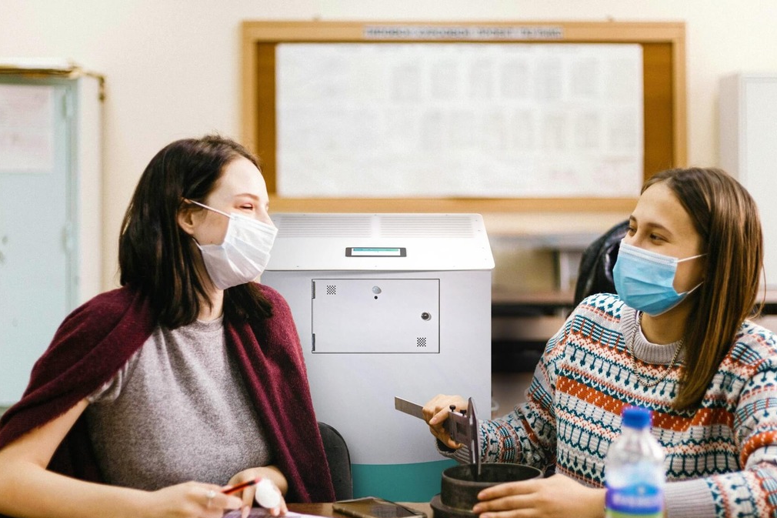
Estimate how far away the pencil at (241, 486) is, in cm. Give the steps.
Opposite edges: (221, 492), (261, 479)
True span across the view ≈ 5.5 cm
Span in pixels = √((261 - 221)² + (492 - 479)²) = 42 px
Focal length ≈ 820 px
Distance from the camera = focal length × true span / span in pixels = 820 × 5.5 / 42 = 107.4 cm
